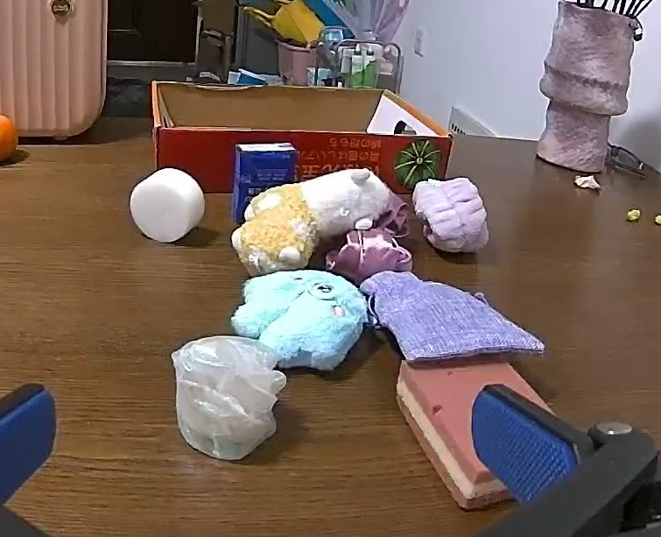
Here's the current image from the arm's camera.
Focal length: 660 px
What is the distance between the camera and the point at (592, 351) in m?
0.489 m

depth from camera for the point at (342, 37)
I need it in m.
2.586 m

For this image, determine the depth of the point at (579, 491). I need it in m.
0.081 m

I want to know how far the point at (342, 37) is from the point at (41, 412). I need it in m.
2.652 m

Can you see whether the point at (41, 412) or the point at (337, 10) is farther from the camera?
the point at (337, 10)

